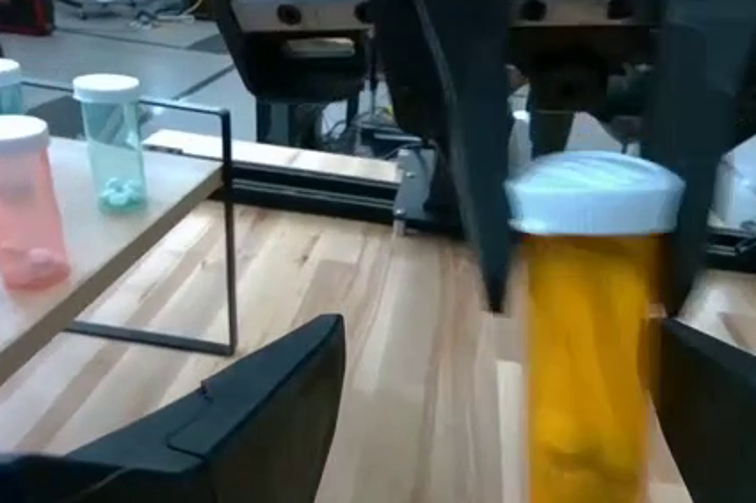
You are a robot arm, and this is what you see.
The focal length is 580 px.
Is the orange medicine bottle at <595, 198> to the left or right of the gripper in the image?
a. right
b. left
a.
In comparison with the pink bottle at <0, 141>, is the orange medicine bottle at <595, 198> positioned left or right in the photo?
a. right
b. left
a.
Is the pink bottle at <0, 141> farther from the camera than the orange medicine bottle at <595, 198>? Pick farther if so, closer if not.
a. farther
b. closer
a.
